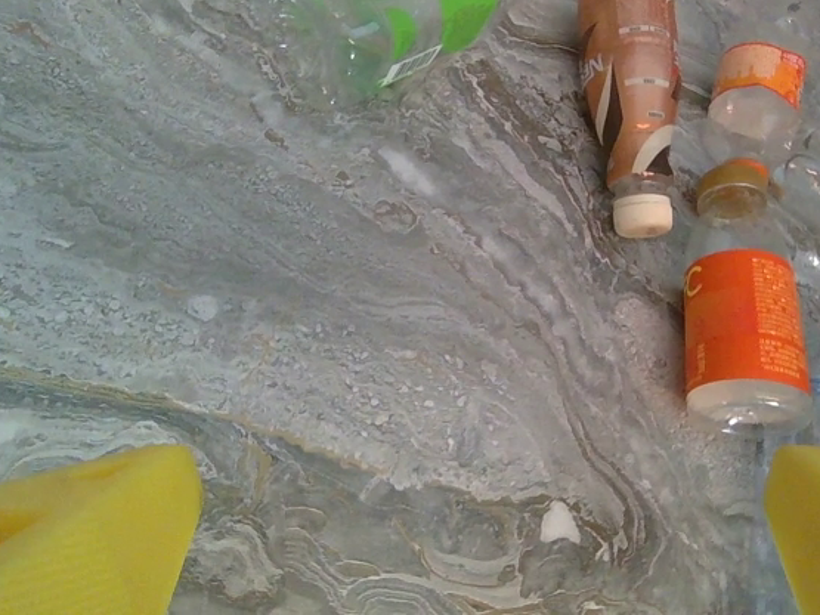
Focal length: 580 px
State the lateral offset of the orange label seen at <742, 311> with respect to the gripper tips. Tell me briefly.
133 mm to the right.
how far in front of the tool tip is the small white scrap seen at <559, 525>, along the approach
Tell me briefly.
About 115 mm.
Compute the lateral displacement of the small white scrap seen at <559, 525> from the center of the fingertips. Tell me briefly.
Best guess: 36 mm to the right.
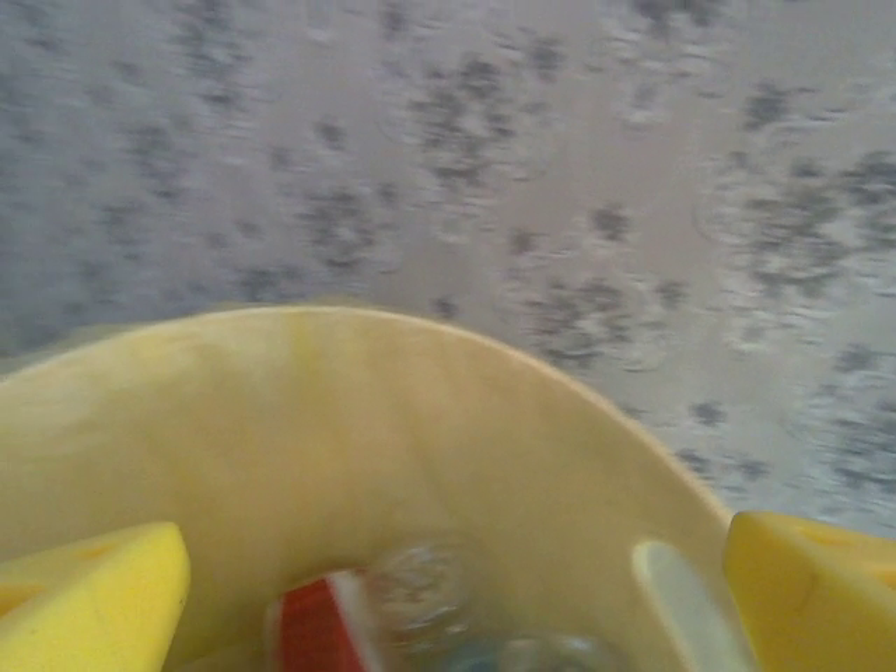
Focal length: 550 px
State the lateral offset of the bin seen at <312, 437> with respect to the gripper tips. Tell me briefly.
60 mm to the left.
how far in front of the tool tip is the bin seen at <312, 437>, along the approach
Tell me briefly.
About 127 mm.
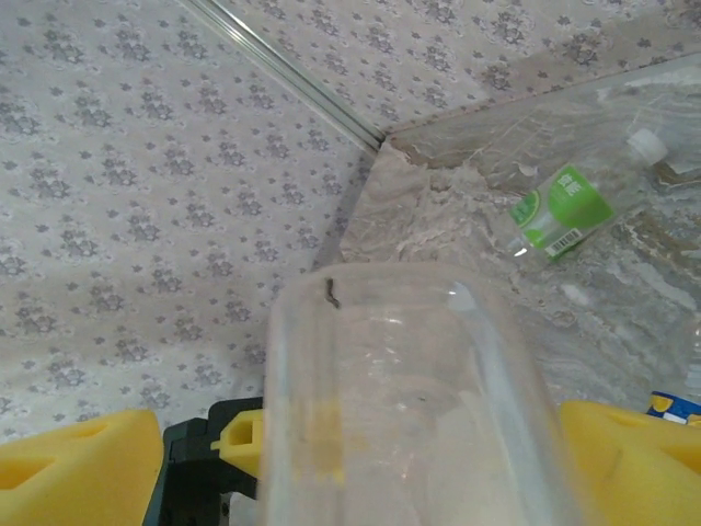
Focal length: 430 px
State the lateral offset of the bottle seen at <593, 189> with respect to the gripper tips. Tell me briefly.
216 mm to the right.
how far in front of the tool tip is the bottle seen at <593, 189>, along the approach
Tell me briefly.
About 303 mm.
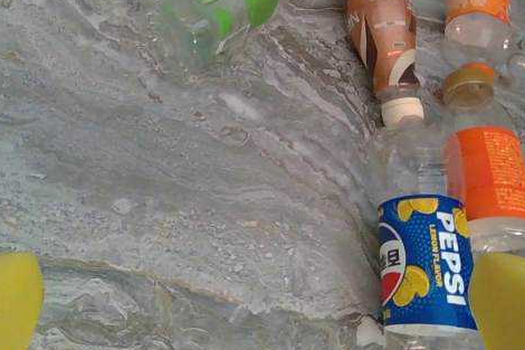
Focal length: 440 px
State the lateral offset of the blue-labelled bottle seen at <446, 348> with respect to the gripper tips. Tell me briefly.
131 mm to the right.
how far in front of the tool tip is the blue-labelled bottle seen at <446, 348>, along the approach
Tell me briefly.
About 130 mm.
